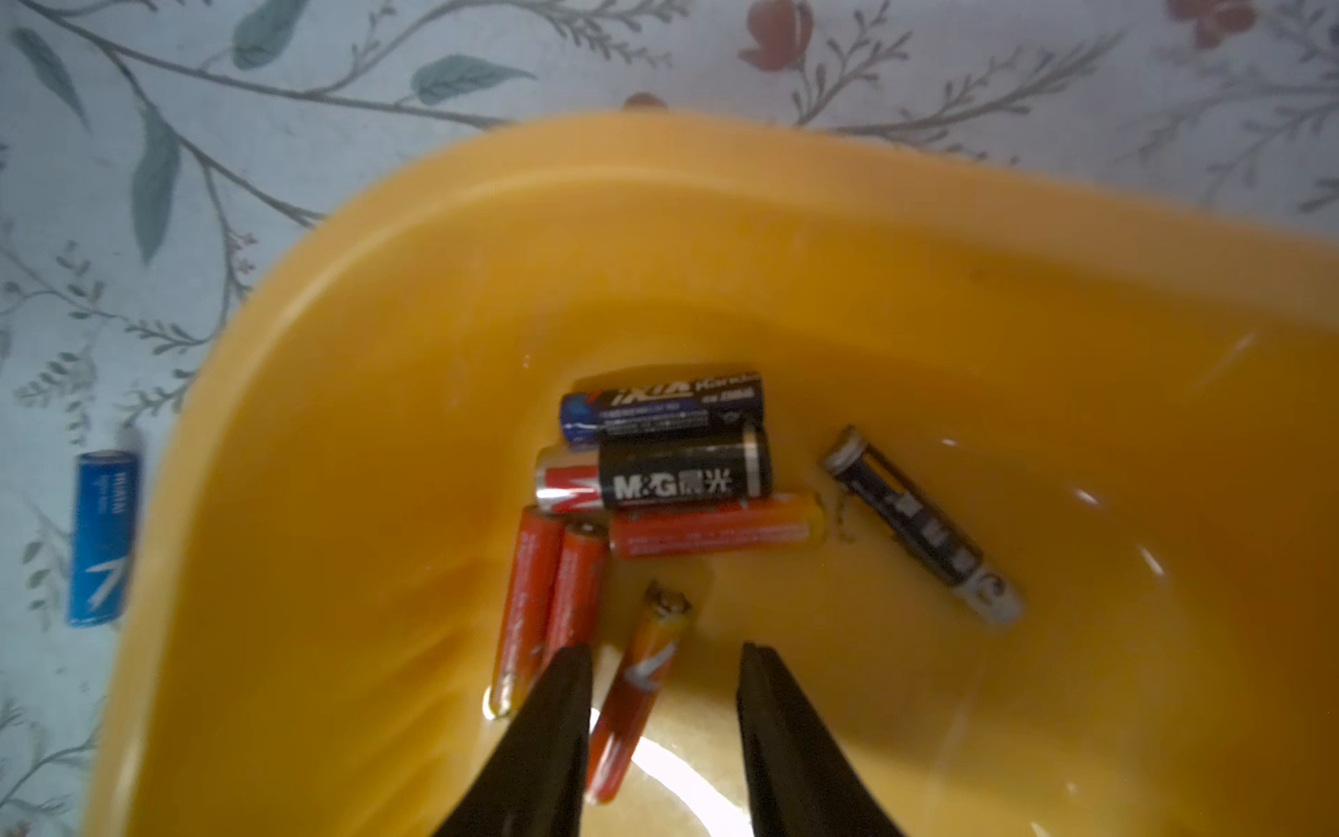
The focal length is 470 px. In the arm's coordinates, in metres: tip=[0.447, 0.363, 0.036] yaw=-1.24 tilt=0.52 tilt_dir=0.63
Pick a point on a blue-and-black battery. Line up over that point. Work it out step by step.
Blue-and-black battery: pixel (659, 406)
Spot straight below the gripper: (670, 665)
Error right in the picture ≈ -0.001 m
Error up in the picture ≈ 0.051 m
Picture right, in the arm's axes = (cos(yaw), sin(yaw)) = (cos(-1.24), sin(-1.24)) = (0.325, -0.946)
Picture up, in the arm's axes = (-sin(yaw), cos(yaw)) = (0.946, 0.325)
Move = error right × picture right + error up × picture up = -0.001 × (0.325, -0.946) + 0.051 × (0.946, 0.325) = (0.048, 0.018) m
Goal = tip + move = (0.447, 0.363) + (0.048, 0.018) = (0.495, 0.381) m
Distance to move = √(0.048² + 0.018²) = 0.051 m
Lined up to begin with (within 0.02 m)? 0.051 ≥ 0.02, so no
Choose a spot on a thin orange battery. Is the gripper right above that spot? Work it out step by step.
Thin orange battery: pixel (637, 688)
Spot straight below the gripper: (670, 665)
Error right in the picture ≈ -0.007 m
Error up in the picture ≈ -0.005 m
Picture right, in the arm's axes = (cos(yaw), sin(yaw)) = (cos(-1.24), sin(-1.24)) = (0.325, -0.946)
Picture up, in the arm's axes = (-sin(yaw), cos(yaw)) = (0.946, 0.325)
Move = error right × picture right + error up × picture up = -0.007 × (0.325, -0.946) + (-0.005) × (0.946, 0.325) = (-0.007, 0.005) m
Goal = tip + move = (0.447, 0.363) + (-0.007, 0.005) = (0.440, 0.368) m
Distance to move = √((-0.007)² + 0.005²) = 0.009 m
Lined up (within 0.02 m)? 0.009 < 0.02, so yes
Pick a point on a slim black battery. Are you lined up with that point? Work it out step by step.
Slim black battery: pixel (928, 525)
Spot straight below the gripper: (670, 665)
Error right in the picture ≈ 0.051 m
Error up in the picture ≈ 0.030 m
Picture right, in the arm's axes = (cos(yaw), sin(yaw)) = (cos(-1.24), sin(-1.24)) = (0.325, -0.946)
Picture up, in the arm's axes = (-sin(yaw), cos(yaw)) = (0.946, 0.325)
Move = error right × picture right + error up × picture up = 0.051 × (0.325, -0.946) + 0.030 × (0.946, 0.325) = (0.045, -0.038) m
Goal = tip + move = (0.447, 0.363) + (0.045, -0.038) = (0.492, 0.325) m
Distance to move = √(0.045² + (-0.038)²) = 0.059 m
Lined up (within 0.02 m)? 0.059 ≥ 0.02, so no
